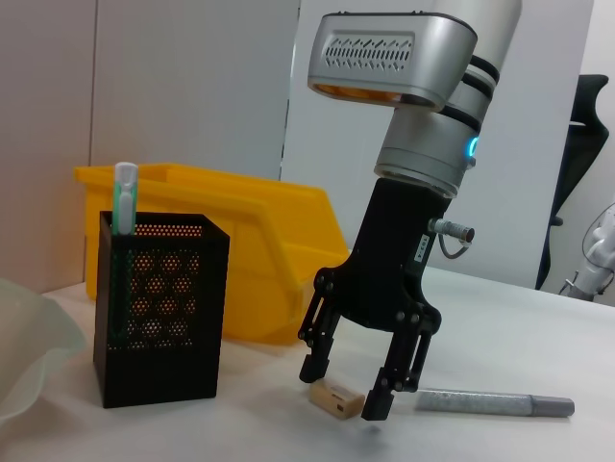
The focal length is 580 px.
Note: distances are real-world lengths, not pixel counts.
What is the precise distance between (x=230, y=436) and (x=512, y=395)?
20.6 cm

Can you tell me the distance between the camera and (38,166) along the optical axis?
1.679 feet

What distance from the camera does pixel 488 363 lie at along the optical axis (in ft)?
1.658

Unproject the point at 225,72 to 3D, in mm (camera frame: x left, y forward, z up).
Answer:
(95, 739, 202)

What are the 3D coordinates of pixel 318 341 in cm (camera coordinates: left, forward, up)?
(-1.2, 39.0, -7.2)

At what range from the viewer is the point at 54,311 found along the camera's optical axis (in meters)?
0.357

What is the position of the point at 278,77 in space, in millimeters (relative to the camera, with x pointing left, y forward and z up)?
(34, 863, 230)

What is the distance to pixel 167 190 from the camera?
0.474 meters

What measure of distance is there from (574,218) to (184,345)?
7.408 feet

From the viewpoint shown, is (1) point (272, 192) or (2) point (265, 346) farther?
(1) point (272, 192)

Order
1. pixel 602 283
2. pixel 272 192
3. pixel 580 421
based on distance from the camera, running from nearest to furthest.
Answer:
1. pixel 580 421
2. pixel 272 192
3. pixel 602 283

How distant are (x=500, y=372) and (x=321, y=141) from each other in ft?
1.639

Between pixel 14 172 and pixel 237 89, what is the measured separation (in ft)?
1.148

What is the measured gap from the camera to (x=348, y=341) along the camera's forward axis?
0.515 meters

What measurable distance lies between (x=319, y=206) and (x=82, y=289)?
0.242 metres

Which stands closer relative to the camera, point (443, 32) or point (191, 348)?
point (443, 32)

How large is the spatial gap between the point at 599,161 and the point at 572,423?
2.119 m

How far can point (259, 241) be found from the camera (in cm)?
45.6

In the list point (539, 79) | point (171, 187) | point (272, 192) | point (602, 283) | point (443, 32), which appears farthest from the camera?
point (602, 283)

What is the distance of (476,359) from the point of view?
20.16 inches

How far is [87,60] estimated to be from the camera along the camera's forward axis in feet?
1.770

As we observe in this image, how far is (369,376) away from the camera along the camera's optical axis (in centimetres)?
45.1

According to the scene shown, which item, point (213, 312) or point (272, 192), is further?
point (272, 192)
